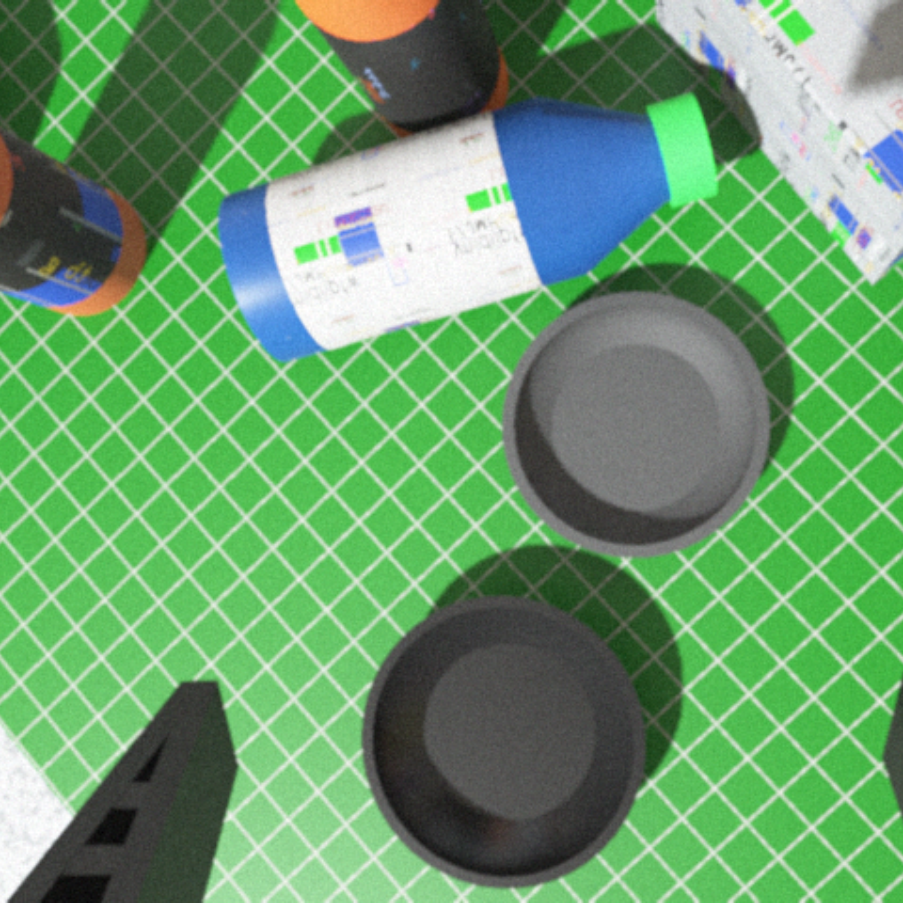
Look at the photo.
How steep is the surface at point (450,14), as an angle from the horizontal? Roughly 90°
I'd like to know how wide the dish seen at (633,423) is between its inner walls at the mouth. Roughly 7.4 centimeters
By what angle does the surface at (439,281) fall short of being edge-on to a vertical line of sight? Roughly 36°
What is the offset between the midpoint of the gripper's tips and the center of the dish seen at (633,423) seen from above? Roughly 5.3 centimeters
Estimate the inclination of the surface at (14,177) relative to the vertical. Roughly 1°
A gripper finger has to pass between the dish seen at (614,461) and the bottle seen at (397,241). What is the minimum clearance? Roughly 0.8 centimeters
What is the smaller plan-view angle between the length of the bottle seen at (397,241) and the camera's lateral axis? Roughly 14°
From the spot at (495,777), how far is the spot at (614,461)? Roughly 10.6 centimeters
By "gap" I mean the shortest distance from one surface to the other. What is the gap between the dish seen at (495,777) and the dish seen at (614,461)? Roughly 2.0 centimeters
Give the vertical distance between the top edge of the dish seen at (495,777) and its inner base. Roughly 1.5 centimeters
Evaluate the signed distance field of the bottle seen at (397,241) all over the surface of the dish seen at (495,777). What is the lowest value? Roughly 8.5 centimeters
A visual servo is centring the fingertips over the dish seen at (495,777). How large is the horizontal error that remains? Roughly 5.8 centimeters
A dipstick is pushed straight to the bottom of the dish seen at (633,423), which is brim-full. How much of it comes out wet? Roughly 1.1 centimeters
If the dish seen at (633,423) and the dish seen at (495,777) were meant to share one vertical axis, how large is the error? Roughly 10.3 centimeters
